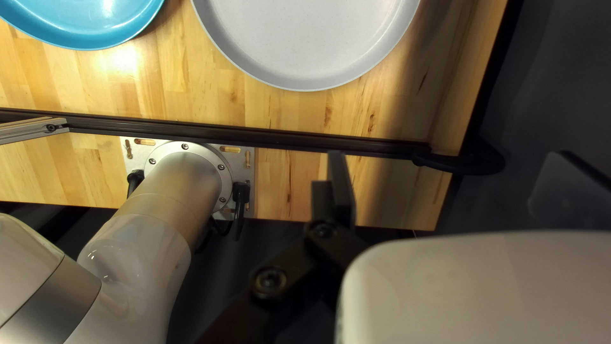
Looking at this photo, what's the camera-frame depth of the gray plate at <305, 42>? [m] ~0.402 meters
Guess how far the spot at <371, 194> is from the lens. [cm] ~50.1 centimeters
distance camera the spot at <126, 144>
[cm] ~47.0 centimeters
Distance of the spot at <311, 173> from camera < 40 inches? yes
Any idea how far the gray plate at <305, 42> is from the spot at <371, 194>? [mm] ~234 millimeters
